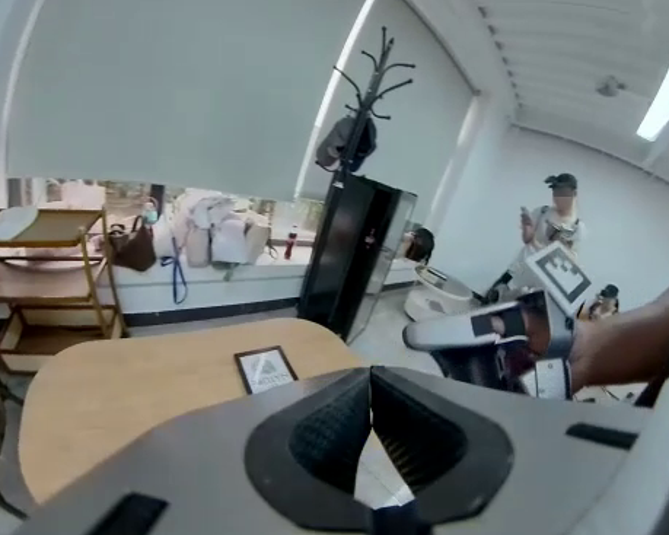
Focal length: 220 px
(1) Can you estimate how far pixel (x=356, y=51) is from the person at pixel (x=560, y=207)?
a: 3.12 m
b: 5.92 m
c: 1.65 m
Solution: c
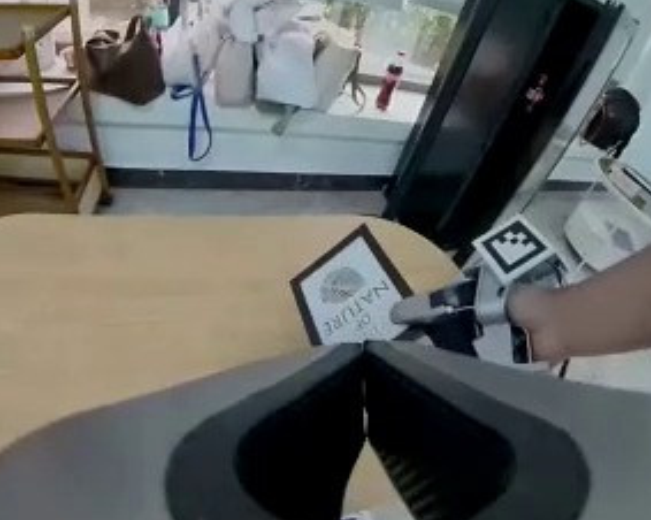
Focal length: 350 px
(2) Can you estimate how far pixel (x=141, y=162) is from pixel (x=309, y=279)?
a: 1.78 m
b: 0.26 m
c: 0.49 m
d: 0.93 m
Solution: d
